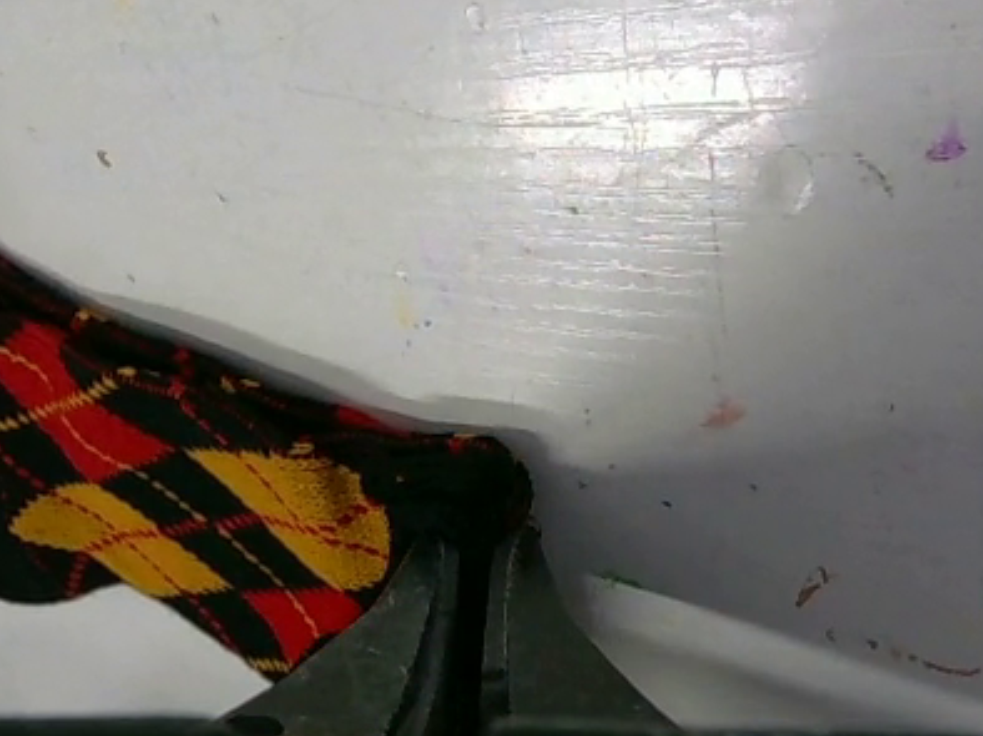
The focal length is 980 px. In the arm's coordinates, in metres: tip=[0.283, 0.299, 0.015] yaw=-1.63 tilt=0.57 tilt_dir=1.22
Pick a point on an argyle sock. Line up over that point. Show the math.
Argyle sock: at (81, 452)
Where the gripper would land: (505, 521)
Gap right in the picture ≈ -0.089 m
Gap up in the picture ≈ -0.018 m, after correcting for the viewing angle (in raw pixels, the point is above the landing spot)
Picture right, in the arm's axes = (cos(yaw), sin(yaw)) = (cos(-1.63), sin(-1.63)) = (-0.059, -0.998)
Picture up, in the arm's axes = (-sin(yaw), cos(yaw)) = (0.998, -0.059)
Move = gap right × picture right + gap up × picture up = -0.089 × (-0.059, -0.998) + (-0.018) × (0.998, -0.059) = (-0.013, 0.090) m
New position = tip + move = (0.283, 0.299) + (-0.013, 0.090) = (0.270, 0.389) m
Distance to move = √((-0.013)² + 0.090²) = 0.091 m
Lined up to begin with (within 0.02 m)? 0.091 ≥ 0.02, so no
